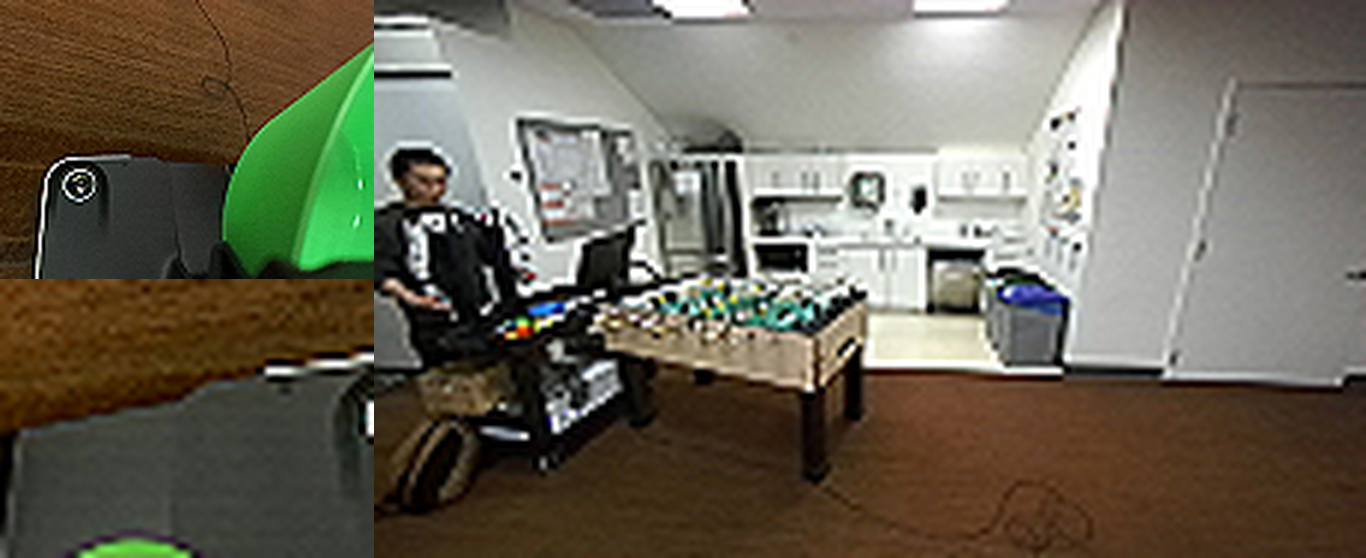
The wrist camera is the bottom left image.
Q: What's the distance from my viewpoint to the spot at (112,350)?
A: 85.3 cm.
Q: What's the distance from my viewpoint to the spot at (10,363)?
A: 90.4 cm.
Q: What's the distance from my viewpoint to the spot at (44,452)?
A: 58.4 cm.
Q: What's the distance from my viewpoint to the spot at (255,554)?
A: 46.1 cm.
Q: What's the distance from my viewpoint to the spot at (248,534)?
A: 46.8 cm.
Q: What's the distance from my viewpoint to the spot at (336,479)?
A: 45.8 cm.
